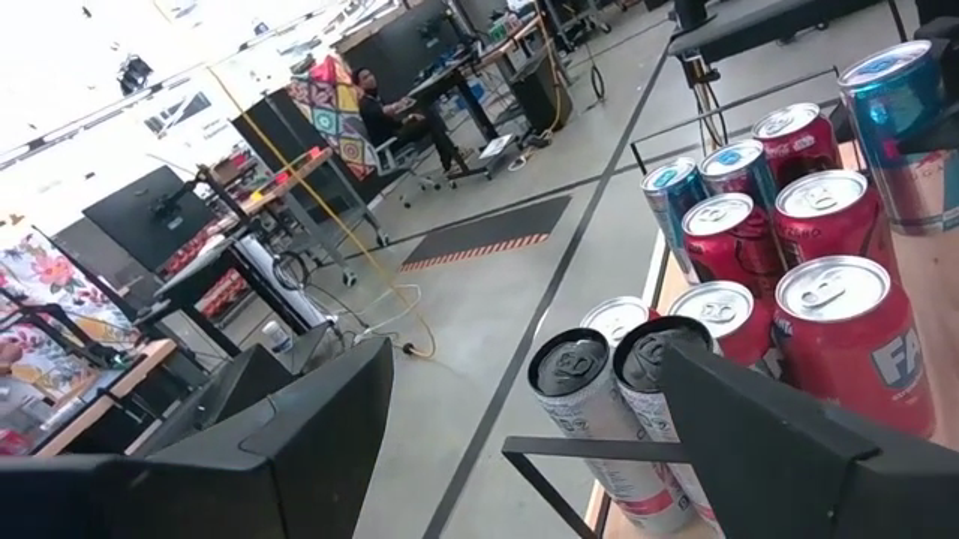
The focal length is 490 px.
fingertips short of the silver can at (x=571, y=366) after moving the gripper 200 mm forward?
1) No
2) Yes
1
Holding the camera still, in which sideways direction must the blue-and-silver beverage can at (x=893, y=92) be moved to be centred in the image?
1) left
2) right
1
Does shifting the gripper rightward move it toward the silver can at (x=571, y=366)?
1) Yes
2) No
1
Would the fingertips move past the blue-and-silver beverage can at (x=893, y=92) with the gripper advancing 430 mm?
1) Yes
2) No
1
